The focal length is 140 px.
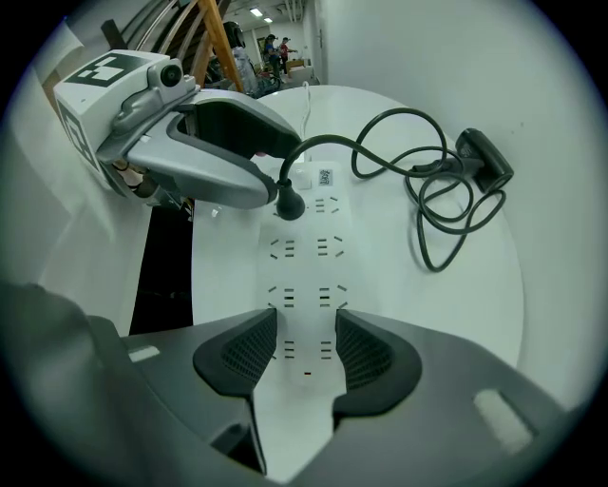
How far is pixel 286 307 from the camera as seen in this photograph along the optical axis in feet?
0.360

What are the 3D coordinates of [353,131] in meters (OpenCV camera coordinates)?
(0.087, -0.199, 0.218)

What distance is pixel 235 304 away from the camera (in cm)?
14.1

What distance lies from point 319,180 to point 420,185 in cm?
14.6

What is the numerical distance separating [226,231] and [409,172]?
0.249 meters

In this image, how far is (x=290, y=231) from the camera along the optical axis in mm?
131

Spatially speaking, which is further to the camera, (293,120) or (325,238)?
(293,120)

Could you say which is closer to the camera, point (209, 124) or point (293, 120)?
point (209, 124)

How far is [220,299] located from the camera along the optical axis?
0.472 feet

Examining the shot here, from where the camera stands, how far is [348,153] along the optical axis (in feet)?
0.640

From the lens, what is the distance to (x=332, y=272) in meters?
0.115

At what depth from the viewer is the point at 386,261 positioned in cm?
13.9

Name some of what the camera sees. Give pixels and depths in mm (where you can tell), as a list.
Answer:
- black hair dryer (484, 159)
- long white power strip (307, 256): 122 mm

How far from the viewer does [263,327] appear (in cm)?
8.4

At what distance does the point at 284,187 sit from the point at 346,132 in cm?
20.9

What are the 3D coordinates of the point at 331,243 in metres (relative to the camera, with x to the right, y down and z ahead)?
(0.022, 0.002, 0.124)

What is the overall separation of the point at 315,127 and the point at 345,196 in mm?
195

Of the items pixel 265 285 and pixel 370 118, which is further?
pixel 370 118
